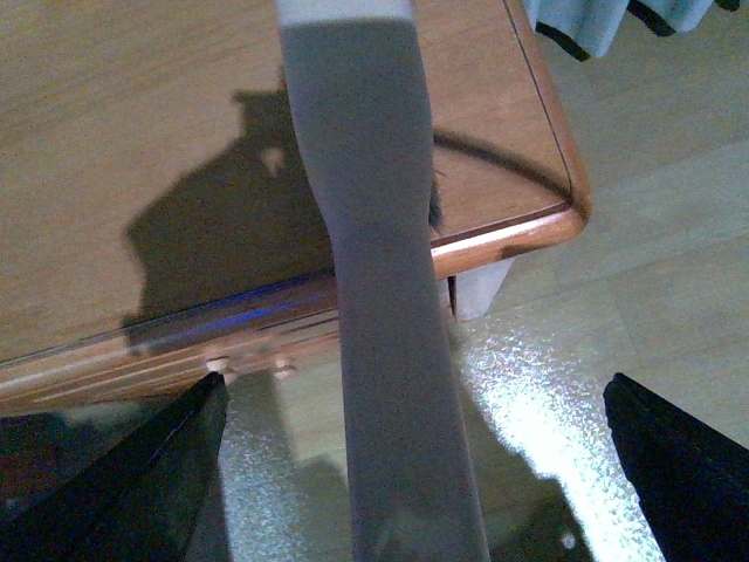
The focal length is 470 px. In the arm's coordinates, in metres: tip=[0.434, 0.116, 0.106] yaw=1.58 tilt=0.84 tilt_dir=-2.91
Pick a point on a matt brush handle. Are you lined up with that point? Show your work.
Matt brush handle: at (375, 293)
Where the gripper would land if lowered vertically: (411, 391)
Offset right in the picture: about -0.007 m
Offset up in the picture: about 0.021 m
Picture right, in the arm's axes = (cos(yaw), sin(yaw)) = (cos(1.58), sin(1.58)) = (-0.009, 1.000)
Picture up, in the arm's axes = (-sin(yaw), cos(yaw)) = (-1.000, -0.009)
Move = offset right * picture right + offset up * picture up = -0.007 * (-0.009, 1.000) + 0.021 * (-1.000, -0.009) = (-0.021, -0.007) m
New position = tip + move = (0.434, 0.116) + (-0.021, -0.007) = (0.413, 0.109) m
Distance to move = sqrt((-0.021)^2 + (-0.007)^2) = 0.022 m
Lined up (within 0.02 m)? 0.022 >= 0.02, so no
